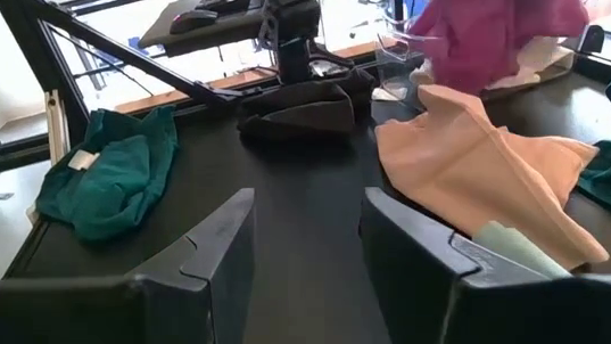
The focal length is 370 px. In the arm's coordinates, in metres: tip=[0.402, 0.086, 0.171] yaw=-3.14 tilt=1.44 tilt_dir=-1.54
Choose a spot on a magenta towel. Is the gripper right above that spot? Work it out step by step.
Magenta towel: at (505, 1)
Where the gripper would land: below the image
Gap right in the image ≈ 0.245 m
Gap up in the image ≈ 0.355 m
Image right, in the arm's axes = (cos(yaw), sin(yaw)) = (cos(-3.14), sin(-3.14)) = (-1.000, -0.002)
Image up, in the arm's axes = (-sin(yaw), cos(yaw)) = (0.002, -1.000)
Move = gap right × image right + gap up × image up = 0.245 × (-1.000, -0.002) + 0.355 × (0.002, -1.000) = (-0.244, -0.355) m
New position = tip + move = (0.402, 0.086) + (-0.244, -0.355) = (0.158, -0.269) m
Distance to move = √((-0.244)² + (-0.355)²) = 0.431 m
Lined up (within 0.02 m)? 0.431 ≥ 0.02, so no
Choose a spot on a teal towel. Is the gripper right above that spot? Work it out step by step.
Teal towel: at (101, 197)
Where the gripper would land: below the image
Gap right in the image ≈ -0.232 m
Gap up in the image ≈ 0.230 m
Image right, in the arm's axes = (cos(yaw), sin(yaw)) = (cos(-3.14), sin(-3.14)) = (-1.000, -0.002)
Image up, in the arm's axes = (-sin(yaw), cos(yaw)) = (0.002, -1.000)
Move = gap right × image right + gap up × image up = -0.232 × (-1.000, -0.002) + 0.230 × (0.002, -1.000) = (0.232, -0.230) m
New position = tip + move = (0.402, 0.086) + (0.232, -0.230) = (0.634, -0.144) m
Distance to move = √(0.232² + (-0.230)²) = 0.327 m
Lined up (within 0.02 m)? 0.327 ≥ 0.02, so no
